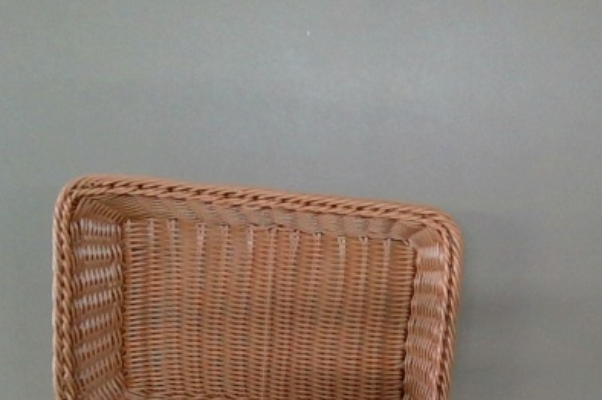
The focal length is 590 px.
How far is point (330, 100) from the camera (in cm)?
53.5
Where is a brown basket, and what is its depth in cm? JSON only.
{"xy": [252, 325], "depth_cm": 56.6}
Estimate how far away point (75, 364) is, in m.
0.52
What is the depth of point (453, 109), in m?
0.54
